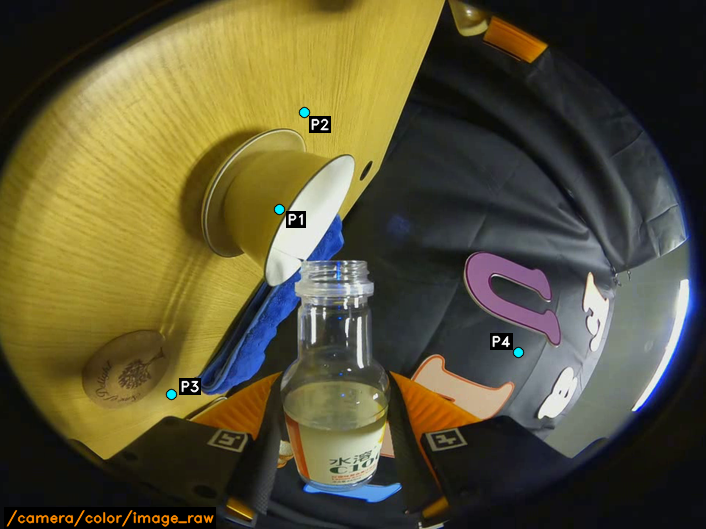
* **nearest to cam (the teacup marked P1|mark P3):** the teacup marked P1
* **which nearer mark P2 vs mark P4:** mark P2
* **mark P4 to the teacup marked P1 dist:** 0.686 m
